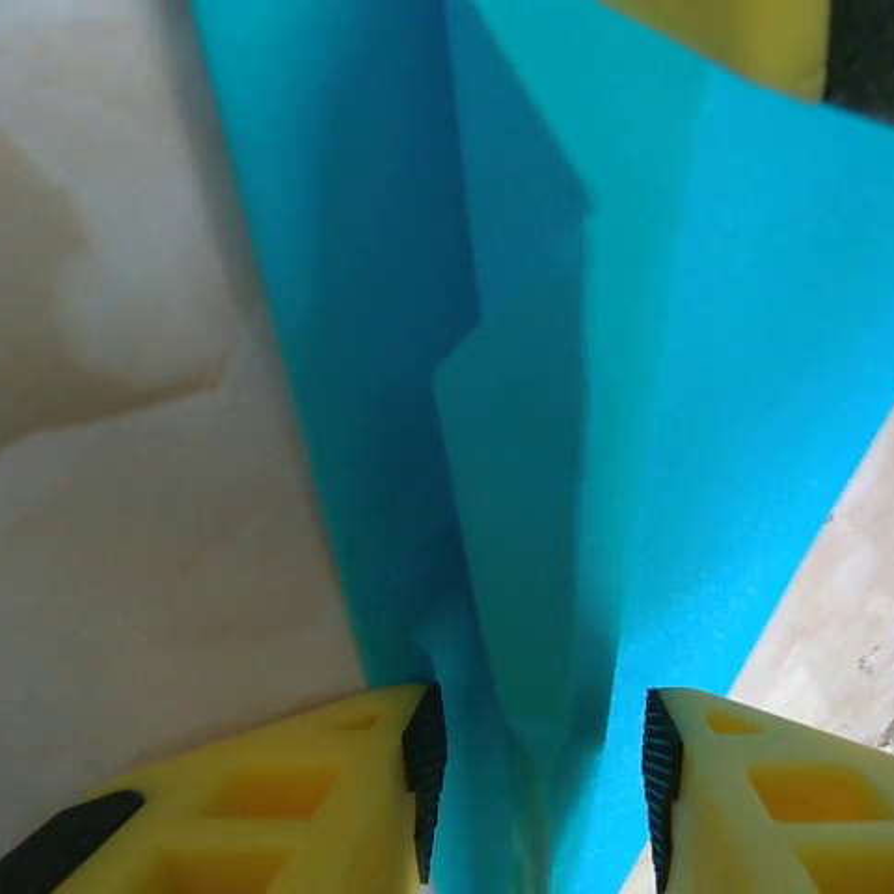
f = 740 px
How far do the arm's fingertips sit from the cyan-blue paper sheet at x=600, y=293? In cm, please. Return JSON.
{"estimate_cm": 5.4}
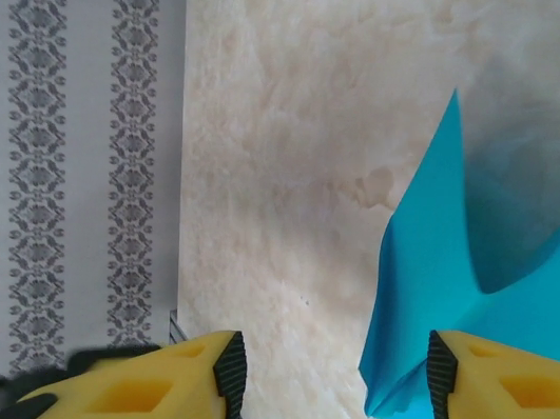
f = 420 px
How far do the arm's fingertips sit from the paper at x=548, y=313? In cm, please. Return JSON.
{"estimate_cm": 11.7}
